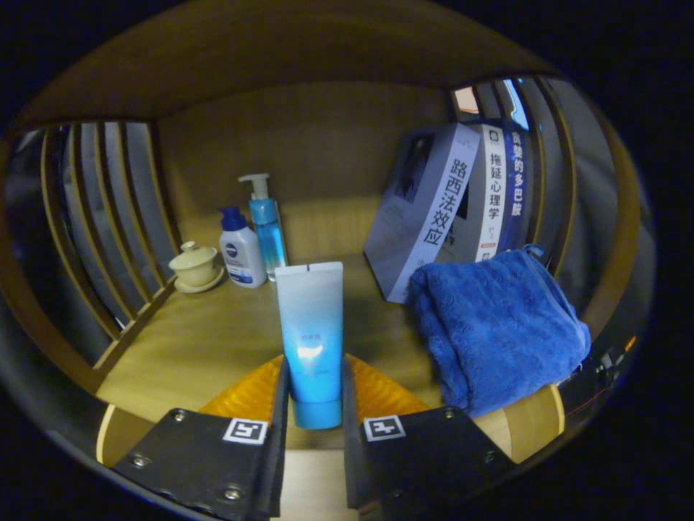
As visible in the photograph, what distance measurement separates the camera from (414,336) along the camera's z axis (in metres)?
0.234

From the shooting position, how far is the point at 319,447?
0.121 m

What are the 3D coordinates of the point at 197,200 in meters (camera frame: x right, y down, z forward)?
(-0.249, -0.121, 0.333)

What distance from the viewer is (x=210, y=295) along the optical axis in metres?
0.309

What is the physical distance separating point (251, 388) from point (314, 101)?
405mm

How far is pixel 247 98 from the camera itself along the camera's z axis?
263 millimetres

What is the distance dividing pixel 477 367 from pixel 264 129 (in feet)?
1.375

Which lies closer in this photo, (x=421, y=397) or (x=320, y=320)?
(x=320, y=320)

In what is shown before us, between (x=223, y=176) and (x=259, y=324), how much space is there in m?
0.271

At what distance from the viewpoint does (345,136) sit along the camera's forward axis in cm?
32.4

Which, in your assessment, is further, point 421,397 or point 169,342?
point 169,342

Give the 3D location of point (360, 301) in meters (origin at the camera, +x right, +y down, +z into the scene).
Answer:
(0.018, 0.059, 0.296)

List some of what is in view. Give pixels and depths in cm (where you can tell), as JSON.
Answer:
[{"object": "wooden worktop", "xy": [194, 340], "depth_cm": 22.1}, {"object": "saucer", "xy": [199, 286], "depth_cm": 30.8}, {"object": "folded blue towel", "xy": [498, 325], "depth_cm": 15.9}, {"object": "blue tube", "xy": [311, 340], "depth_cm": 12.0}, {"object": "slatted wooden side rail", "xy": [100, 217]}, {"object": "clear blue pump bottle", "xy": [267, 228]}]

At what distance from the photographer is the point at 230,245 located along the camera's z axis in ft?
0.956

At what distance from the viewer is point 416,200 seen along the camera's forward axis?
0.263 metres

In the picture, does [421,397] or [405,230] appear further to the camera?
[405,230]

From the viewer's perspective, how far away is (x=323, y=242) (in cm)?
40.5

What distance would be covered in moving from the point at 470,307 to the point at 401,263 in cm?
11.1
